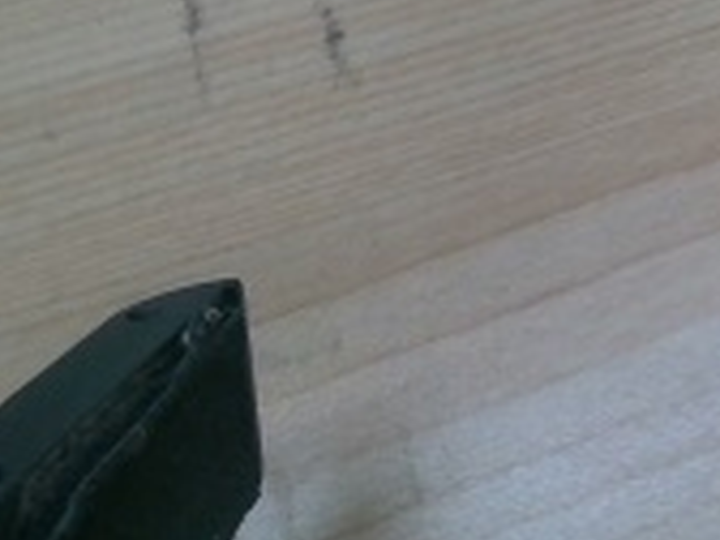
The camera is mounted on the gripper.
**How far away from the viewer does the tabletop seen at <619, 75> sit? Reply in plain English.**
Roughly 0.134 m.

**Range to pixel <57, 143>? Reply in plain English.**
It's 0.154 m away.

**Distance of pixel <40, 409> from camera < 0.2 m? Reply YES or NO.**
YES

**Estimate the real-world distance between the tabletop seen at <619, 75> and pixel <40, 409>. Reply in plain English.**
Roughly 0.094 m in a straight line.

**what depth is pixel <62, 430> at
Reply in plain English.**
I'd estimate 0.070 m.

**Looking at this photo, what's the depth of pixel <585, 417>? Reply in plain English.**
I'd estimate 0.115 m.

**What's the depth of pixel <580, 233> in this frame? Reply in plain English.**
0.125 m or so.

